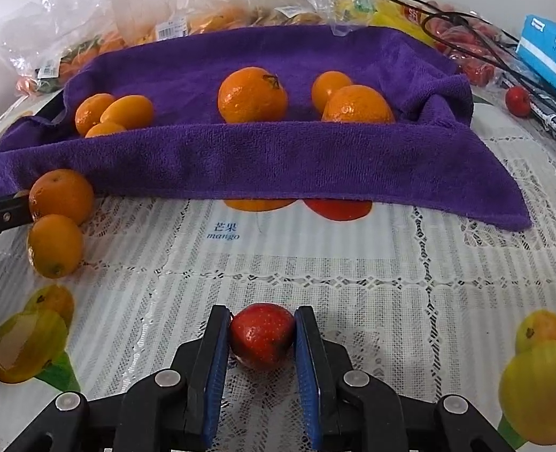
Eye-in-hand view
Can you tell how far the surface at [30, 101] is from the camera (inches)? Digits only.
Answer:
14.6
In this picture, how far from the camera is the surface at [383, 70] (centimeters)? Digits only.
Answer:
25.3
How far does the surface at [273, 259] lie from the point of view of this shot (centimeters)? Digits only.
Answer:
14.9
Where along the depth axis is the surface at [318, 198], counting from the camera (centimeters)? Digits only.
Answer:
17.1
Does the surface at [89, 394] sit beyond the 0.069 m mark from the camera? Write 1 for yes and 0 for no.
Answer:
1
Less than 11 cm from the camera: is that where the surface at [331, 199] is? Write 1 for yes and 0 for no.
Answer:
0
